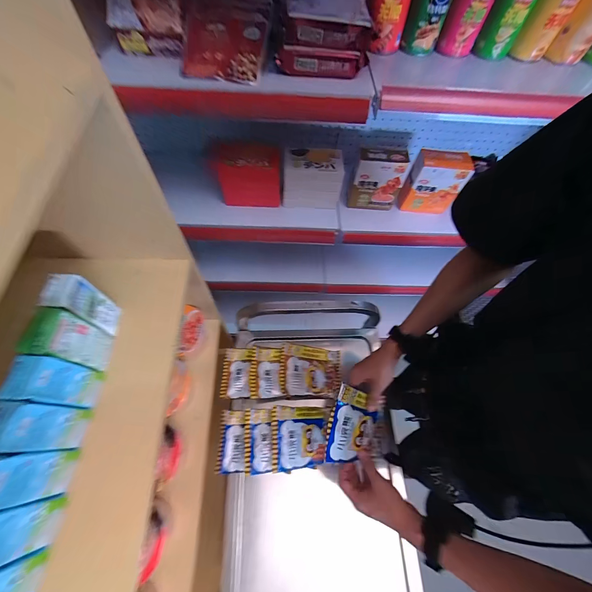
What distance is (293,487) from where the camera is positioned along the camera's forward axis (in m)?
0.669

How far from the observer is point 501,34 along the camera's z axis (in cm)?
48.3

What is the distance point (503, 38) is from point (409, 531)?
82.4 centimetres

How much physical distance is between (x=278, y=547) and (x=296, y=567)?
0.167ft

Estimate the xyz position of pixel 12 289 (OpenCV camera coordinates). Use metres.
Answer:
(-0.488, -0.012, 0.479)

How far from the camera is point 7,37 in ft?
0.729

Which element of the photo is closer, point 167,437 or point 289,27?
point 289,27

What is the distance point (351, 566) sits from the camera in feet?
1.965

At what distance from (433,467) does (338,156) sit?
73.5cm

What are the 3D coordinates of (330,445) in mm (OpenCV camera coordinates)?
(58, 253, 469)

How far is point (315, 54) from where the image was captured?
0.432m

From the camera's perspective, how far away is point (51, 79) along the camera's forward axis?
25.4 centimetres

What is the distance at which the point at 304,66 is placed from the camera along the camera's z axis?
44.3cm

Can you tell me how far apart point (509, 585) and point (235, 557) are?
496mm

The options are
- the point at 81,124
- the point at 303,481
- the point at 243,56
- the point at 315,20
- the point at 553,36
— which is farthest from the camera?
the point at 303,481

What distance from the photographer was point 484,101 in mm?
451

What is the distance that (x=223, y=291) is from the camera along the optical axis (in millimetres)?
1005

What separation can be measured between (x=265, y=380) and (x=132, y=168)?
501 mm

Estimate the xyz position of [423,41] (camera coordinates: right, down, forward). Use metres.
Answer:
(0.224, -0.447, 0.488)

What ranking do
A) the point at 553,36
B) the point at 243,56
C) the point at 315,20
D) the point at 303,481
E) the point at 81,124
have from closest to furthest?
the point at 81,124 < the point at 315,20 < the point at 243,56 < the point at 553,36 < the point at 303,481

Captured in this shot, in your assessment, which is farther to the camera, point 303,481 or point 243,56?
point 303,481

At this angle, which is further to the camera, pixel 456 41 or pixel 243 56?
pixel 456 41

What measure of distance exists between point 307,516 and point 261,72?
2.937 feet
